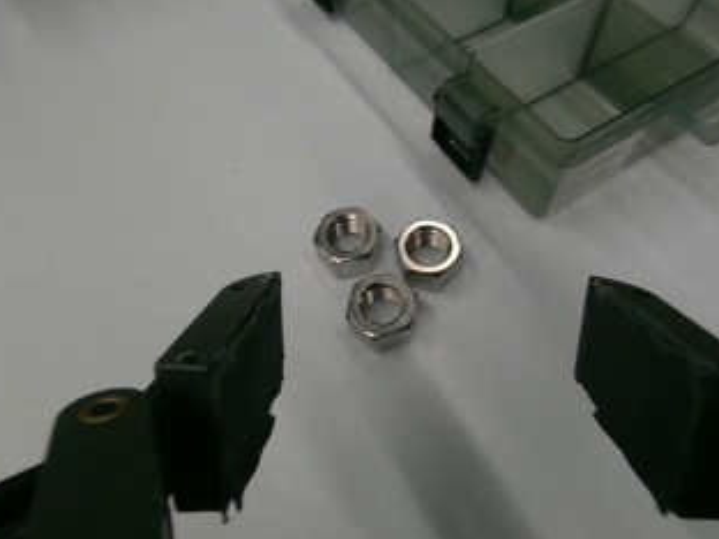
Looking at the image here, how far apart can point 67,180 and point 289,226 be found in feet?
0.321

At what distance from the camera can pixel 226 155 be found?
0.680ft

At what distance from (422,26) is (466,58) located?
0.081 feet

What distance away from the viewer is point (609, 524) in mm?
131

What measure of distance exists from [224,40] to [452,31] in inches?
4.28

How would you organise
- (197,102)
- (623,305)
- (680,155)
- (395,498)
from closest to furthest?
(623,305), (395,498), (680,155), (197,102)

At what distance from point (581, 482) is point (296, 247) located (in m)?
0.118

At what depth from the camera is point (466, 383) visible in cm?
15.3

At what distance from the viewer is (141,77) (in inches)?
9.29

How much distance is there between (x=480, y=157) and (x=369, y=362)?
8.0 cm

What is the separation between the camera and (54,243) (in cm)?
19.5

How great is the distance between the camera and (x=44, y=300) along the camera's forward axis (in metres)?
0.183

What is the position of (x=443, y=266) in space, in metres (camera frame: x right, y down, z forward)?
(0.027, -0.001, 0.160)

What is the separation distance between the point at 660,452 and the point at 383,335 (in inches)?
3.56

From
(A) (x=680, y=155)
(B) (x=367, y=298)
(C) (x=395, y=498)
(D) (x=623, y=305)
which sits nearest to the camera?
(D) (x=623, y=305)

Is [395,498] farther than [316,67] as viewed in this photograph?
No

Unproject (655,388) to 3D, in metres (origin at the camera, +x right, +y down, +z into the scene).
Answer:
(0.044, 0.018, 0.072)

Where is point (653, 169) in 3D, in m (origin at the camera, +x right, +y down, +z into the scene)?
(0.111, -0.038, 0.184)

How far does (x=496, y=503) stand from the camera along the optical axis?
0.136 metres

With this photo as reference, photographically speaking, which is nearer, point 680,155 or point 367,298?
point 367,298

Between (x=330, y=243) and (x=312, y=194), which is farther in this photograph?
(x=312, y=194)

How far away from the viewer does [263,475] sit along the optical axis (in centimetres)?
14.7

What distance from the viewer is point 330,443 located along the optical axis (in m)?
0.149
